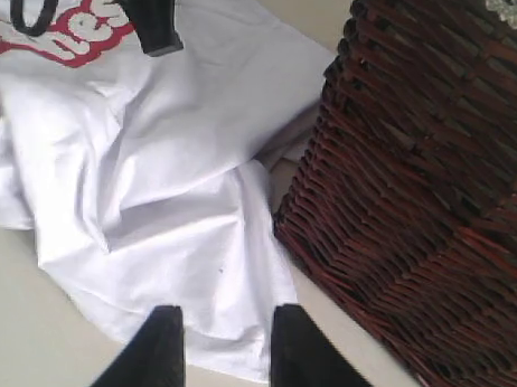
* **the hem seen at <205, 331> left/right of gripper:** left
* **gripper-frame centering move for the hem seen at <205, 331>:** 1 centimeter to the left, 19 centimeters down
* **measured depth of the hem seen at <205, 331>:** 45 centimeters
